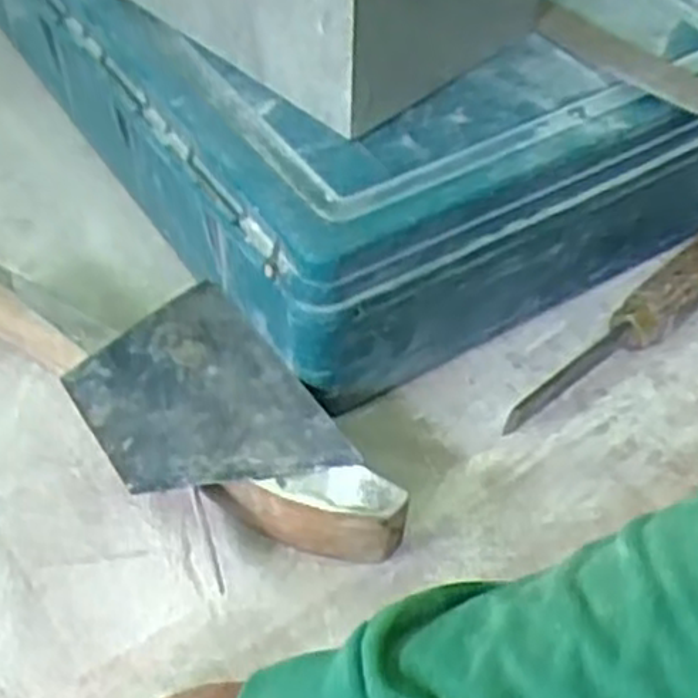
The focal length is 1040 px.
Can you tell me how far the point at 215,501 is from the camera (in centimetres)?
49.4

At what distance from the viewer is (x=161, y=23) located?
567 millimetres

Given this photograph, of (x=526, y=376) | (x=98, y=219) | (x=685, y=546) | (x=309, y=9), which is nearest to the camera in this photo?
(x=685, y=546)

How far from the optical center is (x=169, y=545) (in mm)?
488

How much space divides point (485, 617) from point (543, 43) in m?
0.355

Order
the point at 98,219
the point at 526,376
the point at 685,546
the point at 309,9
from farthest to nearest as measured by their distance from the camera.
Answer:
the point at 98,219 → the point at 526,376 → the point at 309,9 → the point at 685,546

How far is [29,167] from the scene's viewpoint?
67.0 cm

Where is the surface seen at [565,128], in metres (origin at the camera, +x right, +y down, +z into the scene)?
(0.105, -0.107, 0.511)

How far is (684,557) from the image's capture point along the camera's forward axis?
0.281 meters

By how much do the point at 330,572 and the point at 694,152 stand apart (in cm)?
29.1

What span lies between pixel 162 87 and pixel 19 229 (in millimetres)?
150

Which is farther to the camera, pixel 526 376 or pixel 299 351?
pixel 526 376

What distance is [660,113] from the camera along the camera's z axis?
515 millimetres

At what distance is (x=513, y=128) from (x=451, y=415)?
0.483 feet

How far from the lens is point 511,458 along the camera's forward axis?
1.715 feet

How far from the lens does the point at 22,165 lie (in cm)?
67.0

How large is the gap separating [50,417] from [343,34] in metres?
0.242

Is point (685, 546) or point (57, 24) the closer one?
point (685, 546)

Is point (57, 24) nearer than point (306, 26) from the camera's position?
No

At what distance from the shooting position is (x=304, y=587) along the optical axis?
0.472 metres

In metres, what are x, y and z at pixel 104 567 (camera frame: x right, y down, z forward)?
(-0.114, 0.102, 0.481)

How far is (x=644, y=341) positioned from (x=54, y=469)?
0.318 m

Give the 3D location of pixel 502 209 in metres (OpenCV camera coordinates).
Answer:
(0.072, -0.065, 0.490)
